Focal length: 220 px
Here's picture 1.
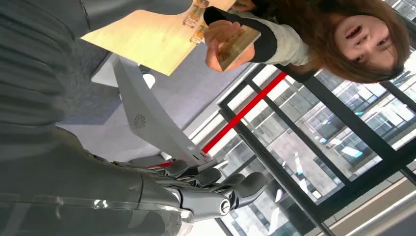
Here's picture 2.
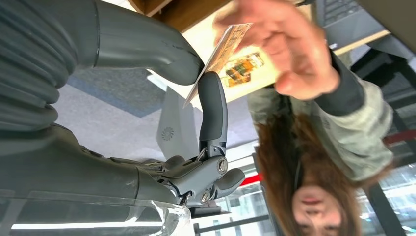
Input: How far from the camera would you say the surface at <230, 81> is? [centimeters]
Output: In this image, the depth of the surface at <230, 81> is roughly 64 cm.
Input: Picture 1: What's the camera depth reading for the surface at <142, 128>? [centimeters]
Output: Relative to the camera, the surface at <142, 128> sits at a depth of 161 cm.
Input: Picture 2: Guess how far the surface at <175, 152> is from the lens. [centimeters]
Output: Measured from the camera, the surface at <175, 152> is 155 cm away.
